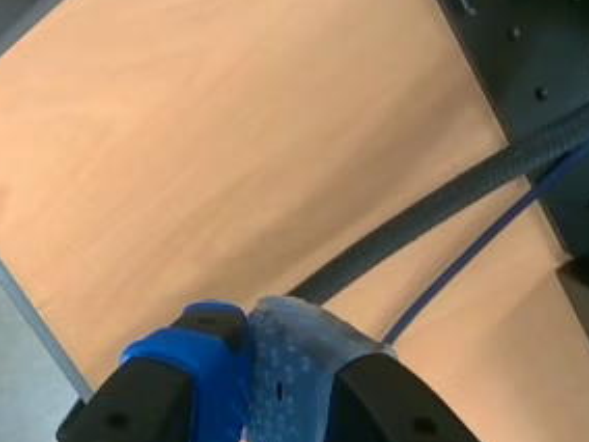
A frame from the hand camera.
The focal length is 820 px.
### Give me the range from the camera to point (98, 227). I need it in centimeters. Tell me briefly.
Estimated at 38.7 centimetres.

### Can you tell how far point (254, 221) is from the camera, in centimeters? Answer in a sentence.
I'd estimate 39.7 centimetres.

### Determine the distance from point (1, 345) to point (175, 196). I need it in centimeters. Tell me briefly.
approx 87.7 centimetres

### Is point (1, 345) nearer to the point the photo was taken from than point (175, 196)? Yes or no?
no

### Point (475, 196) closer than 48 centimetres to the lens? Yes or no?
yes

